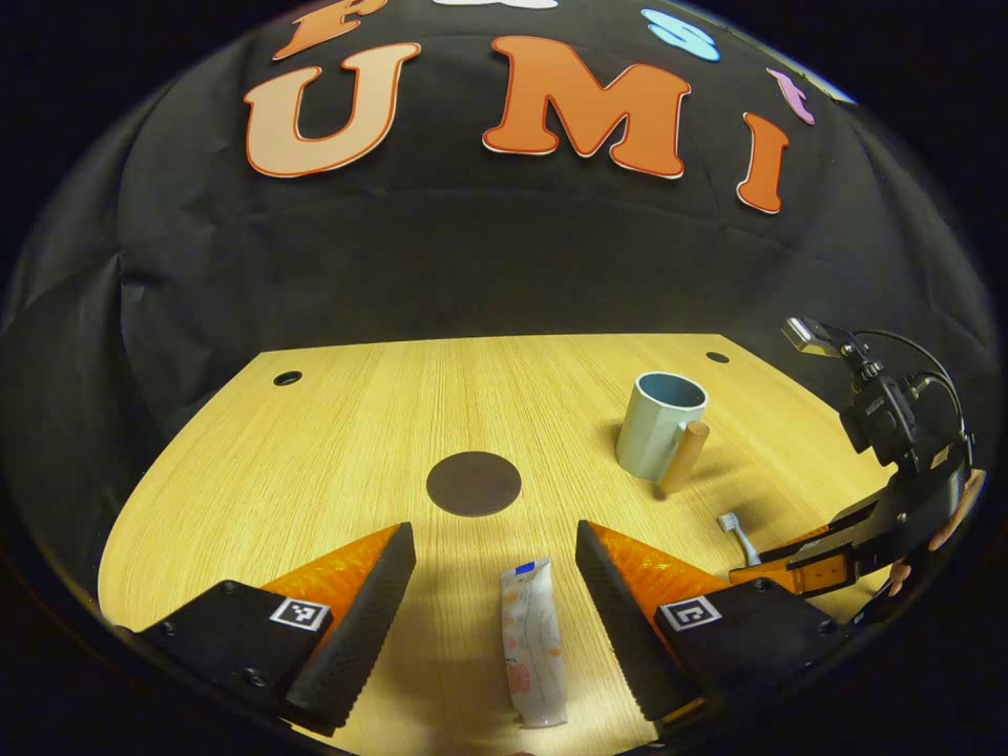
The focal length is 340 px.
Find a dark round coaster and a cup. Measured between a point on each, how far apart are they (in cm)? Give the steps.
Dark round coaster: pixel (475, 482), depth ≈ 28.2 cm
Cup: pixel (659, 426), depth ≈ 25.0 cm
Offset in the image plane ≈ 16.4 cm
Depth offset = 28.2 - 25.0 = 3.2 cm
Distance = sqrt(offset in the image plane^2 + depth offset^2) = sqrt(16.4^2 + 3.2^2) = 16.7 cm
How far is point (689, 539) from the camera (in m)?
0.210
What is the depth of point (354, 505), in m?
0.257
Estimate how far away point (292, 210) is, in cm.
41.6
